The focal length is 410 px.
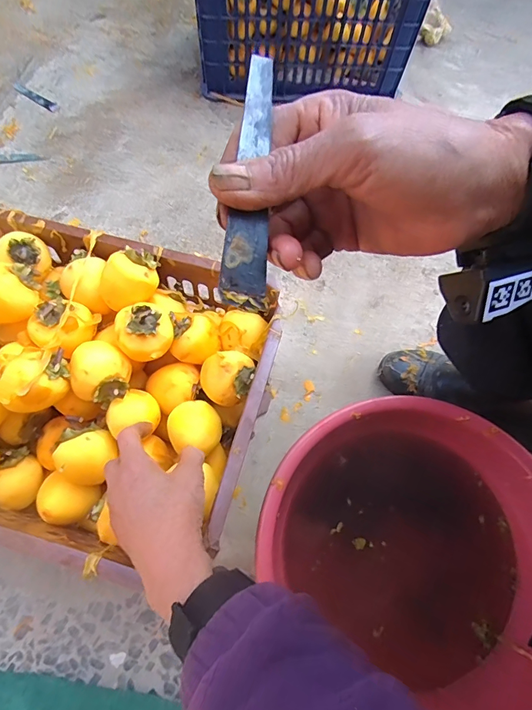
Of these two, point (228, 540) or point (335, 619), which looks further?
point (228, 540)

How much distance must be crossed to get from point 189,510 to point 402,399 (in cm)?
30.3

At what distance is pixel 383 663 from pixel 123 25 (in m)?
1.53

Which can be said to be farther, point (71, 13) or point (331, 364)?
point (71, 13)

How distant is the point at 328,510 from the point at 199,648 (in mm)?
310

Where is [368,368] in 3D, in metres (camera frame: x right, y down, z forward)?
(0.170, 0.023, 0.684)

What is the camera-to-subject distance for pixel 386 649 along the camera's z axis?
0.48 m

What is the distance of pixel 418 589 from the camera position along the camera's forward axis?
500 mm

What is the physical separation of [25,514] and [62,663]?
0.645ft

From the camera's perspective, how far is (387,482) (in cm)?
52.9

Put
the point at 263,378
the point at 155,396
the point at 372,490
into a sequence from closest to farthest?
the point at 263,378, the point at 155,396, the point at 372,490

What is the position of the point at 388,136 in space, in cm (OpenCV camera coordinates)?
(4.9, -8.7, 16.5)

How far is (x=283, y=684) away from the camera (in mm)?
208

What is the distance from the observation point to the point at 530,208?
19.1 centimetres

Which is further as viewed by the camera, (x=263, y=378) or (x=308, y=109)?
(x=263, y=378)

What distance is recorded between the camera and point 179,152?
3.021 ft

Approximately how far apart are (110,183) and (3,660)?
806mm

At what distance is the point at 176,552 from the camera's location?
0.28 metres

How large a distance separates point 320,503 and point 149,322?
0.30 m

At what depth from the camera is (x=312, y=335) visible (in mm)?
707

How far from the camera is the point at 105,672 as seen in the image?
0.50 metres

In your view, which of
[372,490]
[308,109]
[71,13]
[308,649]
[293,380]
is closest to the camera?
[308,109]

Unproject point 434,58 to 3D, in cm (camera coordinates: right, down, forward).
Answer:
(49.0, -86.4, 120.8)
